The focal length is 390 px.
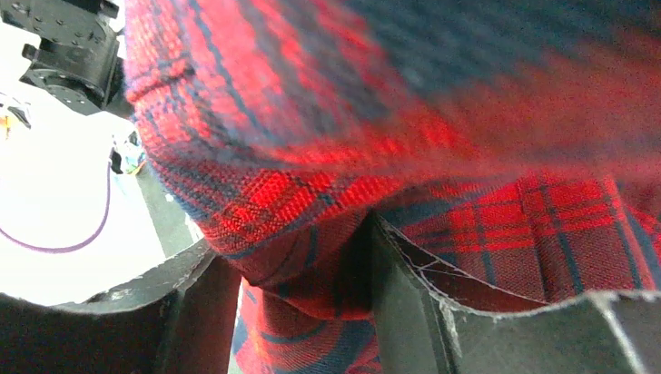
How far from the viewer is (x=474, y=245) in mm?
185

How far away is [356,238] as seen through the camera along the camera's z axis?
5.40 inches

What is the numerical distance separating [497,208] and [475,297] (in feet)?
0.405

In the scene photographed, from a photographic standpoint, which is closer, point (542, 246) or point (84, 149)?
point (542, 246)

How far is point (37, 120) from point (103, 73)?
38.3cm

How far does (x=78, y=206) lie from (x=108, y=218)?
0.079 meters

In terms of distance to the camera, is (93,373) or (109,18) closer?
(93,373)

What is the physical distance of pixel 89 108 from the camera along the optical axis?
37.7 centimetres

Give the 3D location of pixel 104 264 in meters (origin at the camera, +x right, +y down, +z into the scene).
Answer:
(-0.260, 0.089, 0.436)

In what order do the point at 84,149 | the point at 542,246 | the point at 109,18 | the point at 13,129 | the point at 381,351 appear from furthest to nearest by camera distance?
the point at 13,129 → the point at 84,149 → the point at 109,18 → the point at 542,246 → the point at 381,351

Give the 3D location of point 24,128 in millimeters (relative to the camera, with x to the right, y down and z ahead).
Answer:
(-533, -102, 645)

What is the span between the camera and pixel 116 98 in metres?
0.394

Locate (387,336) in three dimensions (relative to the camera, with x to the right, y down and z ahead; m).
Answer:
(0.014, 0.038, 0.103)

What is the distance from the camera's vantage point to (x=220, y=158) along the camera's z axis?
72mm

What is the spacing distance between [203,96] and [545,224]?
6.51 inches

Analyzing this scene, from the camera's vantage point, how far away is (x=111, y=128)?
50.3 centimetres

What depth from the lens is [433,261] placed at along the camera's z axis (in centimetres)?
9.8

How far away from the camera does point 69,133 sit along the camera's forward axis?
1.833ft

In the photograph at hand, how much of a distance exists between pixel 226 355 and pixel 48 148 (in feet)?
2.085

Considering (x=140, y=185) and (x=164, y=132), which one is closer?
(x=164, y=132)

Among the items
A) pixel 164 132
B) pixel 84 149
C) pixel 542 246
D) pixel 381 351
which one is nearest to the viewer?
pixel 164 132

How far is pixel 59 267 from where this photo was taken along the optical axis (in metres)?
0.482

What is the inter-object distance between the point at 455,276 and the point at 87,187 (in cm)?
53.7
